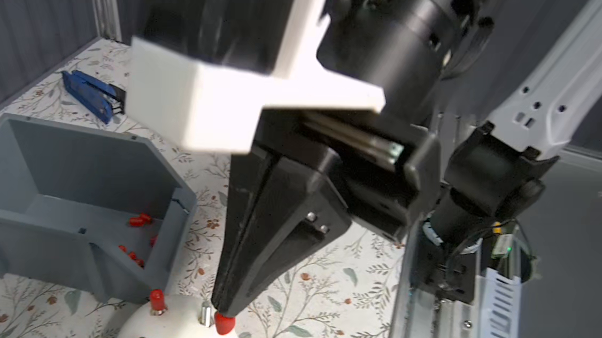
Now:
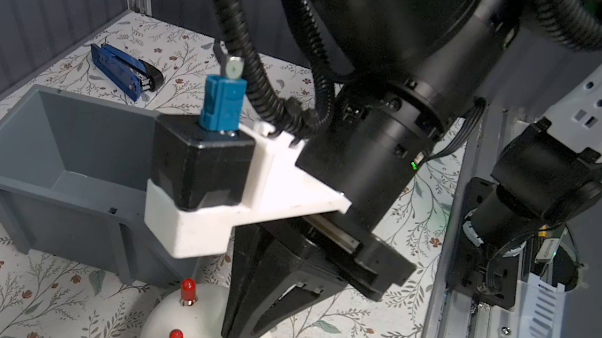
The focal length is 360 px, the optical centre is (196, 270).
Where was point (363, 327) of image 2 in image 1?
[334, 329]
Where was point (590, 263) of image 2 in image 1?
[542, 255]
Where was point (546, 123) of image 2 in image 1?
[490, 126]
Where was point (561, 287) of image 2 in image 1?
[516, 279]
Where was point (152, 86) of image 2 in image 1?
[122, 109]
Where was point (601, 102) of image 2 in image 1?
[537, 105]
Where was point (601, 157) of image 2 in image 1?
[540, 154]
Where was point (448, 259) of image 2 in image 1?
[411, 260]
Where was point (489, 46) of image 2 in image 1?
moved
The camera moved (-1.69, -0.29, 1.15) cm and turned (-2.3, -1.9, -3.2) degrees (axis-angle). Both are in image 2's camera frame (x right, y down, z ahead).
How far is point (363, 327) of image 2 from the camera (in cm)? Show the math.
Same point in image 1: (334, 329)
Lens distortion: small
Corrected for the turn = (334, 329) rotated by (2.3, 1.9, 3.2) degrees = (344, 323)
Shift in x = 344 − 363 = -19 px
Pixels from centre = 344 − 196 = 148 px
Depth = (focal length × move right − pixels from centre × move ahead) ÷ shift = (360 × (-1.69) − 148 × 1.15) ÷ (-19) = (-608.4 − 170.2) ÷ (-19) = -778.6 ÷ (-19) = 41.0 cm
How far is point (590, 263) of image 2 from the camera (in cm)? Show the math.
Same point in image 1: (542, 255)
Lens distortion: small
Corrected for the turn = (542, 255) rotated by (2.3, 1.9, 3.2) degrees = (567, 260)
Shift in x = 567 − 590 = -23 px
Pixels from centre = 567 − 196 = 371 px
Depth = (focal length × move right − pixels from centre × move ahead) ÷ shift = (360 × (-1.69) − 371 × 1.15) ÷ (-23) = (-608.4 − 426.65) ÷ (-23) = -1035.05 ÷ (-23) = 45.0 cm
